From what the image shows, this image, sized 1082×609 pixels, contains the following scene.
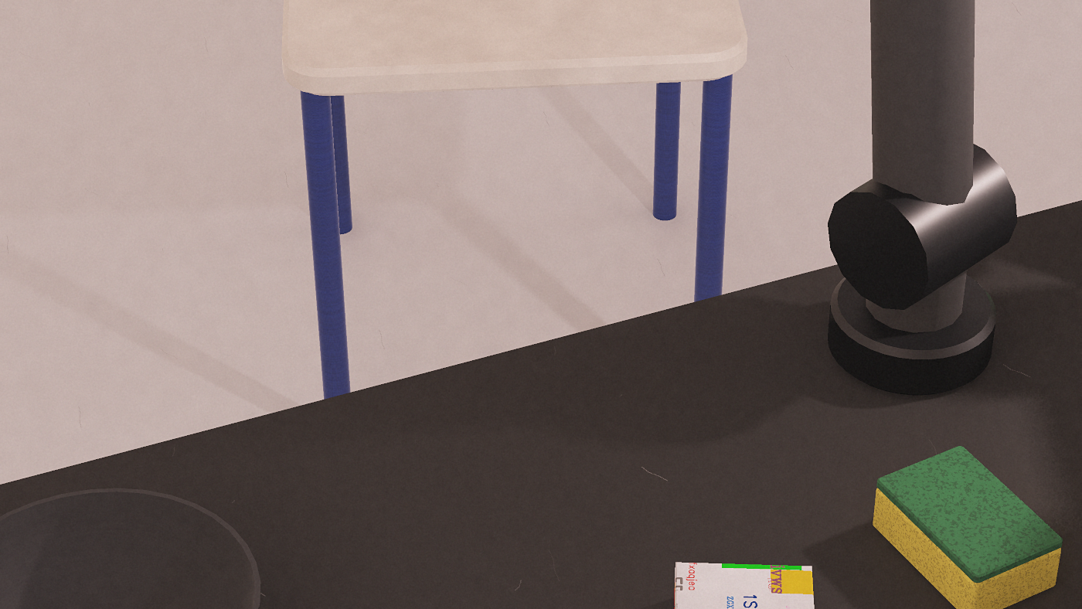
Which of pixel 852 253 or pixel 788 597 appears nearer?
pixel 788 597

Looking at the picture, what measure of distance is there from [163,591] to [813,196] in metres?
1.68

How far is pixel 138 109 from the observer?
306.4 cm

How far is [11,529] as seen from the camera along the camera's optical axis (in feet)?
4.35

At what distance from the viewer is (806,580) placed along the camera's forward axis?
1326mm

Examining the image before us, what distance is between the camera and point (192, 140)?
118.42 inches

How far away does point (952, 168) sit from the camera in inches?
56.05

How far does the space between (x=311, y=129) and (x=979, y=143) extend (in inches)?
40.02

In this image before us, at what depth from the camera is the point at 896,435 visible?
1.46 m

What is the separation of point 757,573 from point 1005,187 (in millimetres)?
299

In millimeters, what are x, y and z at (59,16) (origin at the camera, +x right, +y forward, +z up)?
(-638, 3246, 381)

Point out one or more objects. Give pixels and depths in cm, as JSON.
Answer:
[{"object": "sponge", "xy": [967, 532], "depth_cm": 134.3}]

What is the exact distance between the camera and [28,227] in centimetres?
286.3

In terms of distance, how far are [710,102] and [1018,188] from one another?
72.1 cm

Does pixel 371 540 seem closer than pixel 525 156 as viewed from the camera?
Yes

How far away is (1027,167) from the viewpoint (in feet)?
9.68

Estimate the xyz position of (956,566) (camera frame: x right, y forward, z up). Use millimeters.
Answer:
(226, 1332, -142)

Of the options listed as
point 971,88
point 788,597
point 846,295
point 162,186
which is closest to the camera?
point 788,597
